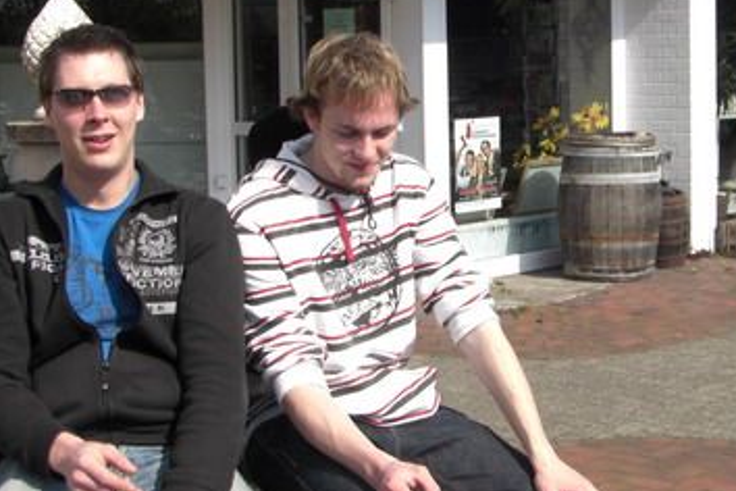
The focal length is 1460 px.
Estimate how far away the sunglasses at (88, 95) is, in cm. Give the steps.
Endpoints: (53, 98), (133, 93)
Physical span ≈ 13.7 cm
Span in the image = √((133 − 53)² + (98 − 93)²) = 80 px
Distance from the camera = focal length × physical span ÷ span in the image = 1460 × 13.7 ÷ 80 = 250.0 cm
